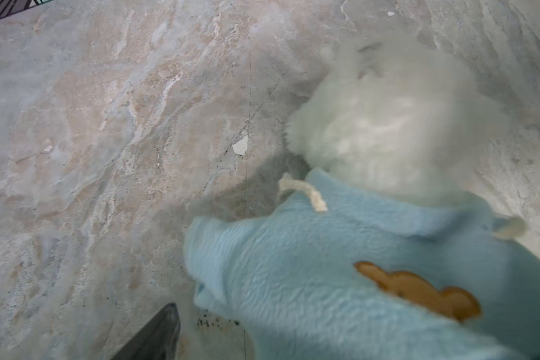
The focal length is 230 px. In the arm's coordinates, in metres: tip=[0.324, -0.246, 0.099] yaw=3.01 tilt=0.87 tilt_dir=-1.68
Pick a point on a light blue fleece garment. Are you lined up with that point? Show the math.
Light blue fleece garment: at (272, 269)
Going straight down, the gripper lands at: (268, 315)
Error right in the picture ≈ 0.002 m
Error up in the picture ≈ 0.015 m
Picture right, in the arm's axes = (cos(yaw), sin(yaw)) = (cos(3.01), sin(3.01)) = (-0.991, 0.131)
Picture up, in the arm's axes = (-sin(yaw), cos(yaw)) = (-0.131, -0.991)
Move = error right · picture right + error up · picture up = 0.002 · (-0.991, 0.131) + 0.015 · (-0.131, -0.991) = (-0.004, -0.015) m
Target = tip + move = (0.324, -0.246) + (-0.004, -0.015) = (0.320, -0.261) m
Distance to move = √((-0.004)² + (-0.015)²) = 0.016 m
Lined up (within 0.02 m)? 0.016 < 0.02, so yes
